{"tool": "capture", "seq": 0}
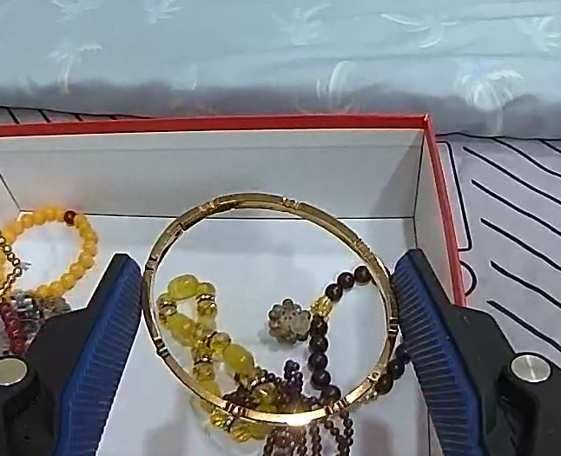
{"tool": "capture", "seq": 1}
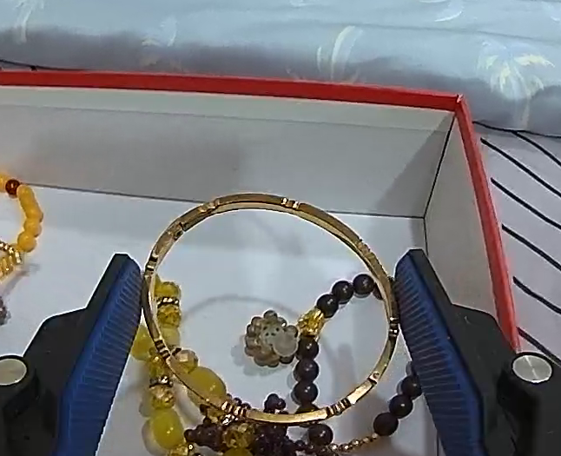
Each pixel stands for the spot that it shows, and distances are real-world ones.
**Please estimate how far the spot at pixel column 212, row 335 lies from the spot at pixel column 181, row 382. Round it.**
1 inch

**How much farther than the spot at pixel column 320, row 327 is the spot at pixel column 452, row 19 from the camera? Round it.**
3 inches

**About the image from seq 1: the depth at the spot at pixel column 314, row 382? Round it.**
7 inches

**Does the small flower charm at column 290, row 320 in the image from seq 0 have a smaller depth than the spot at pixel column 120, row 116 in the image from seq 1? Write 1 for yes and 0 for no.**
0

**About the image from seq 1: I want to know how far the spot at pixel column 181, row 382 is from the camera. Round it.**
6 inches

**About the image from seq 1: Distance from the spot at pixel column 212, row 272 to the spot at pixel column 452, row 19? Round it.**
7 inches

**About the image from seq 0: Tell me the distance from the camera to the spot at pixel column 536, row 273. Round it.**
9 inches

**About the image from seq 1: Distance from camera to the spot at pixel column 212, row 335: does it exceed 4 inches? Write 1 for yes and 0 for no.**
1

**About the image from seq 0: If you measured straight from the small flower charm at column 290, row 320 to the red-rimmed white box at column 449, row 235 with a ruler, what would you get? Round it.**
3 inches

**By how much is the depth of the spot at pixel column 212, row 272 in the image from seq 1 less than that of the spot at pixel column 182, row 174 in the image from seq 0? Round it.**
2 inches

